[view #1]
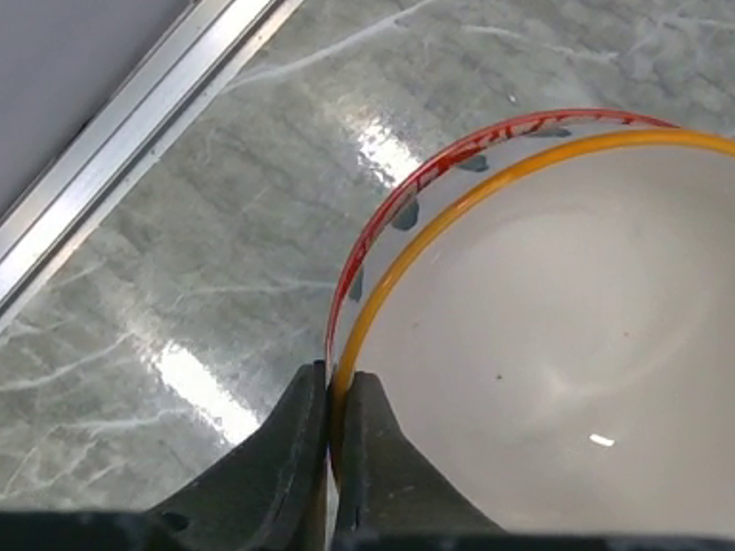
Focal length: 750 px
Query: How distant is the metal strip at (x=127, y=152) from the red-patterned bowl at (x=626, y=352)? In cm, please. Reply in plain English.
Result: The distance separating the red-patterned bowl at (x=626, y=352) and the metal strip at (x=127, y=152) is roughly 15.9 cm.
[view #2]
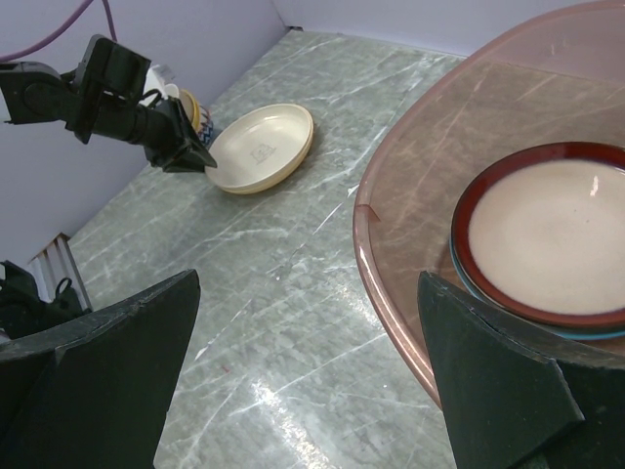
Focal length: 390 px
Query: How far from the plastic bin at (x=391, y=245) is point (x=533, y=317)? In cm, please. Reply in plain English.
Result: The estimated distance from the plastic bin at (x=391, y=245) to point (x=533, y=317) is 14.3 cm.
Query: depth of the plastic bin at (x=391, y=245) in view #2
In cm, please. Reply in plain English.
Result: Relative to the camera, the plastic bin at (x=391, y=245) in view #2 sits at a depth of 31.6 cm.
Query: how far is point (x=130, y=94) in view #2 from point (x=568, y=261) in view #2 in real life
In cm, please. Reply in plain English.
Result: The 3D distance between point (x=568, y=261) in view #2 and point (x=130, y=94) in view #2 comes to 54.0 cm.
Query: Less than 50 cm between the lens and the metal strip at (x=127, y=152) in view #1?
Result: yep
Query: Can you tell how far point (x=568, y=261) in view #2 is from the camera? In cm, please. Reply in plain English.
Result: Point (x=568, y=261) in view #2 has a depth from the camera of 36.1 cm.
